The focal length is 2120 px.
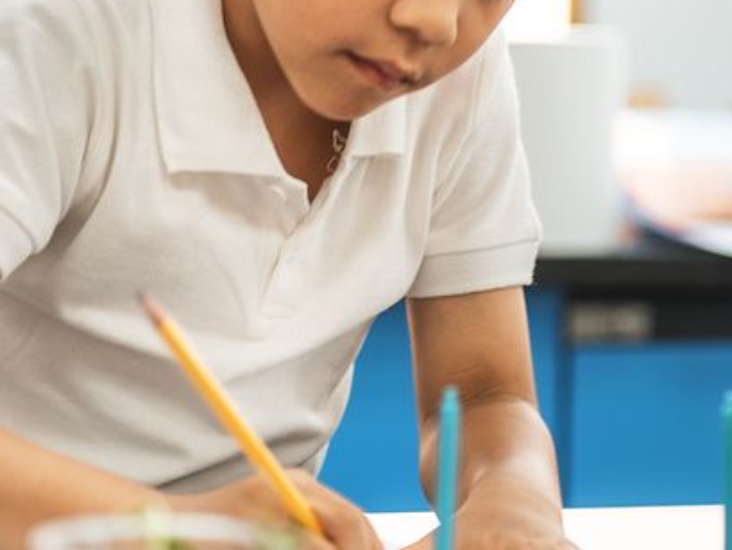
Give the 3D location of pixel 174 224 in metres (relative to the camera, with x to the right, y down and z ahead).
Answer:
(-0.11, -0.03, 1.23)

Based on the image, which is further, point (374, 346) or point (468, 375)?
point (374, 346)

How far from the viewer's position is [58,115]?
1.19m

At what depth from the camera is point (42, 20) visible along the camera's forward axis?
1.20m

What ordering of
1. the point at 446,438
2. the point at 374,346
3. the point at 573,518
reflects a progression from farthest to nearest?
the point at 374,346 > the point at 573,518 > the point at 446,438

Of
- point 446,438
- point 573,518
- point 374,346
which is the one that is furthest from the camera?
point 374,346

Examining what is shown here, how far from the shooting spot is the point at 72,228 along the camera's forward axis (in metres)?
1.23

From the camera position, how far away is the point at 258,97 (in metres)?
1.28

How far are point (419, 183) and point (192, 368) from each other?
0.61m

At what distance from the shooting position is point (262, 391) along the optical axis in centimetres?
125

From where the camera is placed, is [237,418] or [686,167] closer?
[237,418]

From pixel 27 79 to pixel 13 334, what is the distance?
0.55 ft

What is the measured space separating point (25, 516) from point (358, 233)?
373mm

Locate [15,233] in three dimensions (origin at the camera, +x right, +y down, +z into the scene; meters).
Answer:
(-0.19, -0.02, 1.13)

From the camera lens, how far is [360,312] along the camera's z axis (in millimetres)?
1293

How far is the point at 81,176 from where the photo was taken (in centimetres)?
122

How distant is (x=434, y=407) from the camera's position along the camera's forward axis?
53.5 inches

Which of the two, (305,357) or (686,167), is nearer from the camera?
(305,357)

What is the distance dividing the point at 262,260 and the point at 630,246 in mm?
1263

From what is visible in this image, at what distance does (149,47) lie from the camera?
1.24m

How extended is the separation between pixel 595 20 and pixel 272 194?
87.1 inches

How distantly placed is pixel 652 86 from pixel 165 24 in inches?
88.3

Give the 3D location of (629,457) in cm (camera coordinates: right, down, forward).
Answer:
(30, 21, 240)
